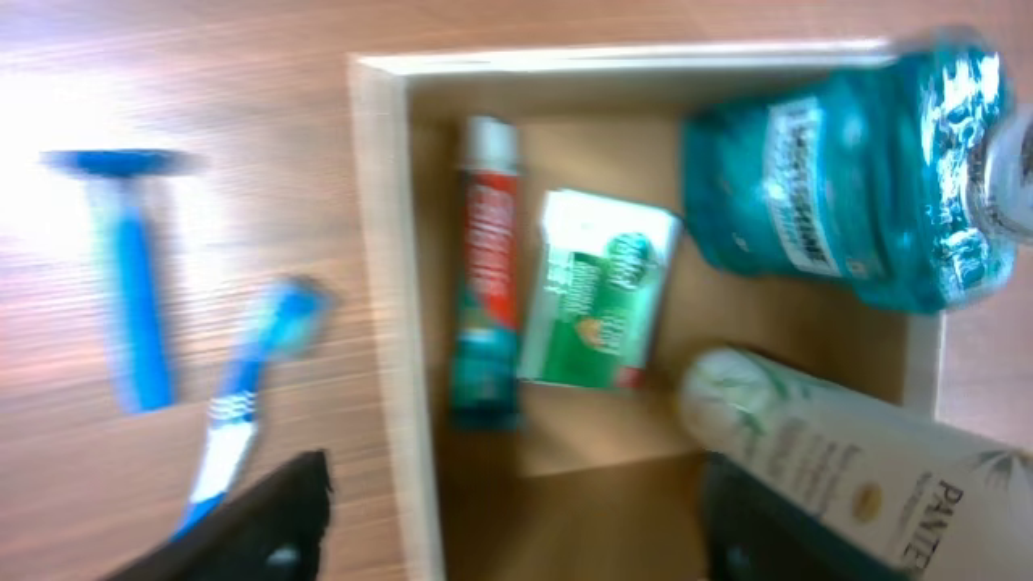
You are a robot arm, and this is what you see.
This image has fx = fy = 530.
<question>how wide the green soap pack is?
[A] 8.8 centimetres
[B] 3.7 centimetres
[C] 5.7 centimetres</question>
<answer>C</answer>
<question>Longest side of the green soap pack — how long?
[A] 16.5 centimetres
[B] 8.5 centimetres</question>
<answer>B</answer>
